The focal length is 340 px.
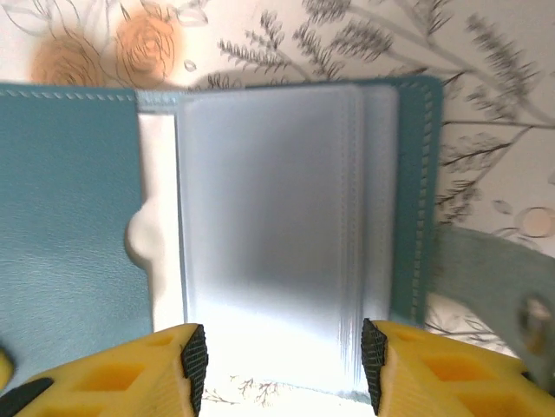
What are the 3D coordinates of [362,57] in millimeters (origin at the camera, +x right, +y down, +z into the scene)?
(24, -45, 100)

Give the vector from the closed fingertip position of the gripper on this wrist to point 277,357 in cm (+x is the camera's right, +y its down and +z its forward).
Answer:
(-0.2, 1.6, 2.3)

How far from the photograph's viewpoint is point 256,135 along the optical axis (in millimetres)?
102

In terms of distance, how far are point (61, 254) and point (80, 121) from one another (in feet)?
0.15

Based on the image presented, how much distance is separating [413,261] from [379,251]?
0.036 feet

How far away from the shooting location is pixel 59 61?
0.448 ft

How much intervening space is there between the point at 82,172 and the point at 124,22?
2.29 inches

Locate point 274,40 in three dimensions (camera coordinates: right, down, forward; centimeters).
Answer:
(-0.2, -5.3, 10.7)

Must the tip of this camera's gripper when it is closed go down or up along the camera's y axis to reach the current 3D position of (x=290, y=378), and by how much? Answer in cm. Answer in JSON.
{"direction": "down", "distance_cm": 2.4}

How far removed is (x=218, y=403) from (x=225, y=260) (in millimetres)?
70

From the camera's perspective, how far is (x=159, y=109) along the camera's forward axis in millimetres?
118

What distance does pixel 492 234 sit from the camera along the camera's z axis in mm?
97

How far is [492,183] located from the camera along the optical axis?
9.4 centimetres

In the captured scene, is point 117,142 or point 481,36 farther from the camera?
point 117,142

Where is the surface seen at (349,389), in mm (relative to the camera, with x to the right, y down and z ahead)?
(23, 61, 113)

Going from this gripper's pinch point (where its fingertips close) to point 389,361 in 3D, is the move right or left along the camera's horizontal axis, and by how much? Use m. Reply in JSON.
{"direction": "right", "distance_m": 0.023}

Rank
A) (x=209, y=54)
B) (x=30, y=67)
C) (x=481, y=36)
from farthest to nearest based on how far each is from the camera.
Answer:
(x=30, y=67)
(x=209, y=54)
(x=481, y=36)

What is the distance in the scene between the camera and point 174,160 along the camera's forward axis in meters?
0.12

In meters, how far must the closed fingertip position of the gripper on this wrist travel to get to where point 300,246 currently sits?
0.03

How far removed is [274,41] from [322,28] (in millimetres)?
16

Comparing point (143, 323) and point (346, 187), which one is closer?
point (346, 187)

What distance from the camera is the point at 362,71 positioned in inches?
3.95

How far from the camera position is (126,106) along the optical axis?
11.7 cm

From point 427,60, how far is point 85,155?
11.1 cm

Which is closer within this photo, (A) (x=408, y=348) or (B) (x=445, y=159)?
(A) (x=408, y=348)

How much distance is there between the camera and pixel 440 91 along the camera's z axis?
9.5cm

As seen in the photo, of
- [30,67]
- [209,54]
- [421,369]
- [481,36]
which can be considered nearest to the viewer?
[421,369]
